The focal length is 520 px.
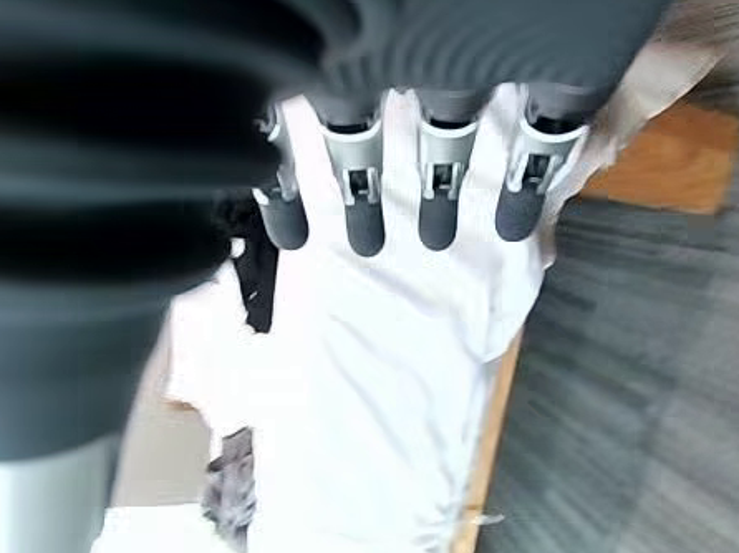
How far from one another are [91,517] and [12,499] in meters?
0.03

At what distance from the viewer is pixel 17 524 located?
0.12 meters

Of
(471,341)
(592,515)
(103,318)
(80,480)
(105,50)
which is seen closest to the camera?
(105,50)

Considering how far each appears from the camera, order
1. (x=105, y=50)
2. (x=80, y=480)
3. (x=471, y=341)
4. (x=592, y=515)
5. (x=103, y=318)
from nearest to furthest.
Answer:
1. (x=105, y=50)
2. (x=103, y=318)
3. (x=80, y=480)
4. (x=471, y=341)
5. (x=592, y=515)

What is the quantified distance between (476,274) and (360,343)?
0.15 meters

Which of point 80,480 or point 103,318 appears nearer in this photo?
point 103,318

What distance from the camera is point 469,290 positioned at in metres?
0.57

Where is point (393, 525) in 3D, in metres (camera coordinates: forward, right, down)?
(0.655, 0.031, 0.324)

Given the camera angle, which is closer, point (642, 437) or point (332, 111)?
point (332, 111)

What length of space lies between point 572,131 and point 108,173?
94 millimetres

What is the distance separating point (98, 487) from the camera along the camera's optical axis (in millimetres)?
134

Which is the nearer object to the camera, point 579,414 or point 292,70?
point 292,70

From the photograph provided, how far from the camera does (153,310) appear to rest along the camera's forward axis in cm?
10.1

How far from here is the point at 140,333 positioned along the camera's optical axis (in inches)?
4.17

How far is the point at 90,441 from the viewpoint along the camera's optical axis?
119mm

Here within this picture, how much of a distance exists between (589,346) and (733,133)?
1.204 ft

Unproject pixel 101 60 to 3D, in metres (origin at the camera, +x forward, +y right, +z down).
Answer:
(0.055, -0.027, -0.022)

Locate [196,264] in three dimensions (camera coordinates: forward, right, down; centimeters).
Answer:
(8.1, -2.7, -0.2)

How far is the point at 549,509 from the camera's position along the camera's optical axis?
910mm

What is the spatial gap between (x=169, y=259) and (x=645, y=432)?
0.84 m

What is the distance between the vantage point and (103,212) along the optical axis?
72 millimetres

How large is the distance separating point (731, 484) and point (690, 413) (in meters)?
0.10

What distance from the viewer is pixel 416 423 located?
614 millimetres
